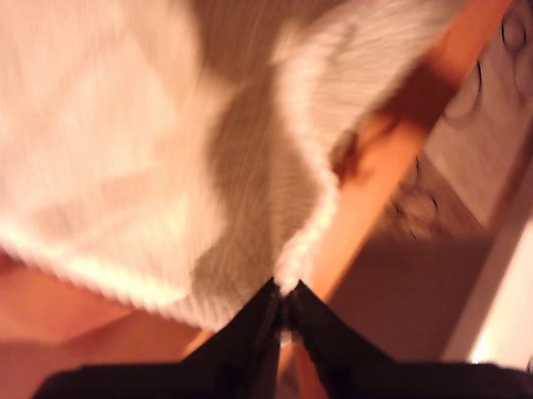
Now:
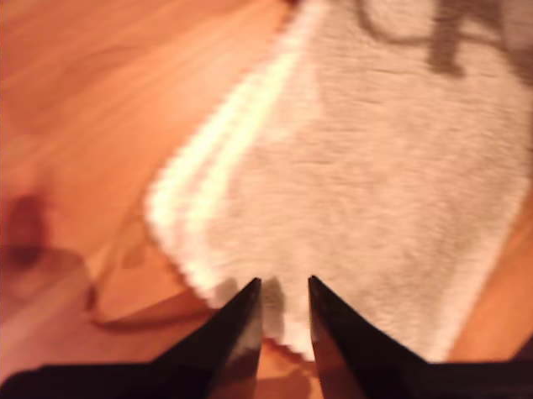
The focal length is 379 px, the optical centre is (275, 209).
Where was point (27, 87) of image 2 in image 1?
out of view
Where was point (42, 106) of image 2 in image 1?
out of view
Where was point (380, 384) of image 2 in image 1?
on the gripper
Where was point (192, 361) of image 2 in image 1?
on the gripper
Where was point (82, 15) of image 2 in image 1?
out of view
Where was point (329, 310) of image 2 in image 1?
on the gripper
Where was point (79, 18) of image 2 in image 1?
out of view
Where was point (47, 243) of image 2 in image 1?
out of view
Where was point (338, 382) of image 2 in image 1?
on the gripper
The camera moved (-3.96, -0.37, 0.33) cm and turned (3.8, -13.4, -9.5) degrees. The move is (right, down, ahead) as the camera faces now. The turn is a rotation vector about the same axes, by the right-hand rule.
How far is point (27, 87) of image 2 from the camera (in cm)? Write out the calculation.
In image 1: out of view, so can't triangulate
Estimated depth ≈ 14.4 cm
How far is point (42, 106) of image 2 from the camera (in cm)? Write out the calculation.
In image 1: out of view, so can't triangulate
Estimated depth ≈ 14.6 cm
